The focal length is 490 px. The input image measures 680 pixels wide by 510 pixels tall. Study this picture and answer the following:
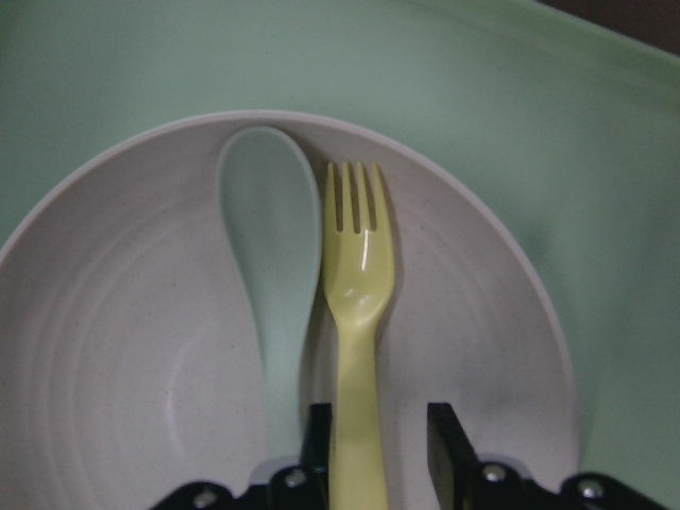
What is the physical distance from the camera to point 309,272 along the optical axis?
0.167 metres

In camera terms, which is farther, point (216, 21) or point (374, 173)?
point (216, 21)

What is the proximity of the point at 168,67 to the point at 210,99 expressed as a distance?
0.069 feet

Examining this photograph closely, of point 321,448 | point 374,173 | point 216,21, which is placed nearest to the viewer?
point 321,448

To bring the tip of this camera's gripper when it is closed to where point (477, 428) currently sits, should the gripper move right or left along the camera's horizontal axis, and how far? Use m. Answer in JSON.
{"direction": "right", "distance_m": 0.035}

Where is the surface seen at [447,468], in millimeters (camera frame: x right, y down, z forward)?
(29, 57, 134)

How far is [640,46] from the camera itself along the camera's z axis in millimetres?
181

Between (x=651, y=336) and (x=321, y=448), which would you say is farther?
(x=651, y=336)

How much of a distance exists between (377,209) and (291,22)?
0.268 ft

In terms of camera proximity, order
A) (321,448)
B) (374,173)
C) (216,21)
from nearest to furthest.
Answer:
(321,448) < (374,173) < (216,21)

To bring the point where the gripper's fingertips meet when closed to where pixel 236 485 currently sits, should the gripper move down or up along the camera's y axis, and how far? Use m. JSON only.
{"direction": "down", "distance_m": 0.024}

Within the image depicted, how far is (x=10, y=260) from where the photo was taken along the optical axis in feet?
0.521

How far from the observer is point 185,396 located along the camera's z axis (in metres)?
0.180

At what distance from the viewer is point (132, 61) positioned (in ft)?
0.623

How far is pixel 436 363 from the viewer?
174 mm

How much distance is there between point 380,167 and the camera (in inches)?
6.39

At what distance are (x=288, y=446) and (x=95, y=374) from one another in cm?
7.5

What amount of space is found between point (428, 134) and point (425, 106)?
1.1 centimetres

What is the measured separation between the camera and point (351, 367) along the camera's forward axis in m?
0.169

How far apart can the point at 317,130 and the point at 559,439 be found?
0.123m

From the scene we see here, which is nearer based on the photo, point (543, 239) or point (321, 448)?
point (321, 448)

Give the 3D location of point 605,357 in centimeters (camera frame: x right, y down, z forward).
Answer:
(9.6, 3.7, 17.8)

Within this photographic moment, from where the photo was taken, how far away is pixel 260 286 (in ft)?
0.560

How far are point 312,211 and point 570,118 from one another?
0.102m

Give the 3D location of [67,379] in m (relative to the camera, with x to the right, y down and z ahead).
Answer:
(-0.097, 0.044, 0.175)

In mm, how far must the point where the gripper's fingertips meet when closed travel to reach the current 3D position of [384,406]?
16

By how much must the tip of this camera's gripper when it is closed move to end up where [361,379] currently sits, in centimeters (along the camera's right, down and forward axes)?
(-0.5, -1.6, 0.8)
